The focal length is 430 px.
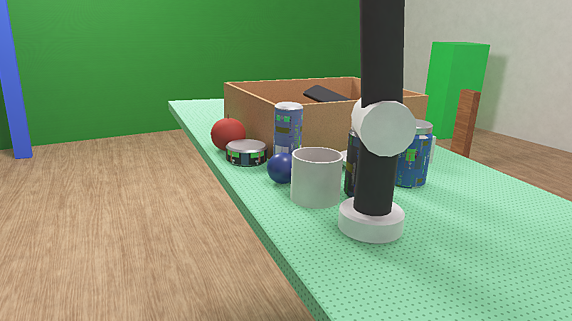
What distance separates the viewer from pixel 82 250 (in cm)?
175.4

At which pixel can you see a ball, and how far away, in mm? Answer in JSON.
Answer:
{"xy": [280, 167], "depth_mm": 758}

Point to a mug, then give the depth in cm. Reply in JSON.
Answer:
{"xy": [316, 177], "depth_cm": 67.8}

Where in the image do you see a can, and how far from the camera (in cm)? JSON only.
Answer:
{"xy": [287, 127], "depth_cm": 79.2}

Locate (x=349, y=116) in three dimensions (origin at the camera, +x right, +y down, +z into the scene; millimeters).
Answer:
(137, -94, 939)

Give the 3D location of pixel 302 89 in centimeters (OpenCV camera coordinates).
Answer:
(4.6, -19.5, 120.3)

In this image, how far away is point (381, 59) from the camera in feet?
1.74

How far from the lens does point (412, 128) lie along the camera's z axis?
54.7 cm

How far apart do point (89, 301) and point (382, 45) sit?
1358 millimetres

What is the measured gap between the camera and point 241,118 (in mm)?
1023

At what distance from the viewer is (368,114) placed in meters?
0.54

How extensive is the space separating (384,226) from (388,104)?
166 millimetres

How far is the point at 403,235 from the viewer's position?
0.62 meters

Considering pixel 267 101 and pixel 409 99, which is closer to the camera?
pixel 267 101

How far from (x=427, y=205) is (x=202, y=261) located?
1.18 metres

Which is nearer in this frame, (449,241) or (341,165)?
(449,241)

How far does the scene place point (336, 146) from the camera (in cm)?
94.6

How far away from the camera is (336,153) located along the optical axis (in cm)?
72.9

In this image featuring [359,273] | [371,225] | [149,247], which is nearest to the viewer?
[359,273]

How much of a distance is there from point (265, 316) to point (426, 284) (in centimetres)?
100.4
